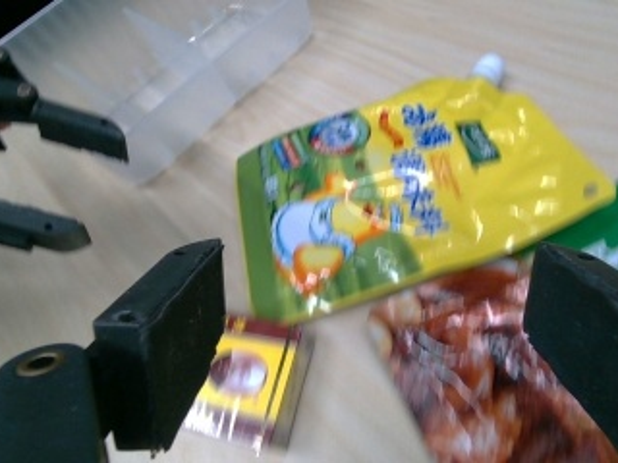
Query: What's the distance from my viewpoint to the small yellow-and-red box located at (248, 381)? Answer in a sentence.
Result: Seen from the camera, the small yellow-and-red box located at (248, 381) lies at a depth of 20.6 cm.
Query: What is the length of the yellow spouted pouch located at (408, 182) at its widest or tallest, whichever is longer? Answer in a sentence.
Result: Measured end to end, the yellow spouted pouch located at (408, 182) is approximately 20.0 cm.
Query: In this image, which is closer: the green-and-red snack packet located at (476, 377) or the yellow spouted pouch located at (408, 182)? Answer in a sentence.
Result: Looking at the green-and-red snack packet located at (476, 377) and the yellow spouted pouch located at (408, 182), the camera sits closer to the green-and-red snack packet.
